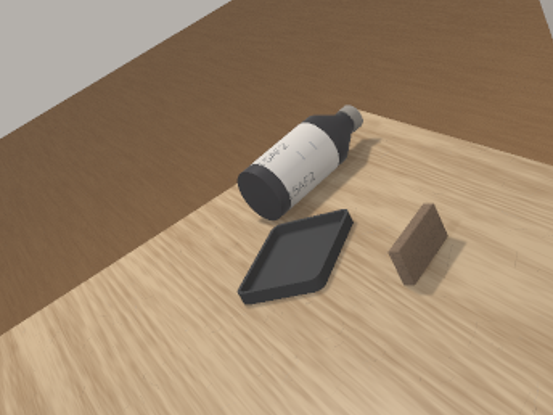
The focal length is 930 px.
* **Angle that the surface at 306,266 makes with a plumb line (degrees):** 89 degrees
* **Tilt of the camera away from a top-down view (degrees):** 67 degrees
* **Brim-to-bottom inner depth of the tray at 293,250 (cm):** 1.0cm
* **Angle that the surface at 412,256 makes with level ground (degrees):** 90 degrees
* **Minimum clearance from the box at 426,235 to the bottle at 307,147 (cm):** 20.6cm
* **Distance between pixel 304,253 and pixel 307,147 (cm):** 14.8cm
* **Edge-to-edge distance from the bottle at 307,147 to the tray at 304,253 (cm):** 2.5cm
